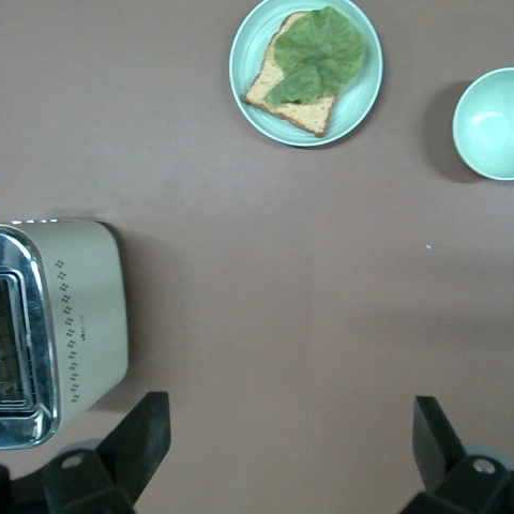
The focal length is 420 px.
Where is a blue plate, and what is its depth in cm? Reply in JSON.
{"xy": [263, 20], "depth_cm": 54.6}
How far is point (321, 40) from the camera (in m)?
0.531
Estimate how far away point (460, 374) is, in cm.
59.6
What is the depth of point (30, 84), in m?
0.574
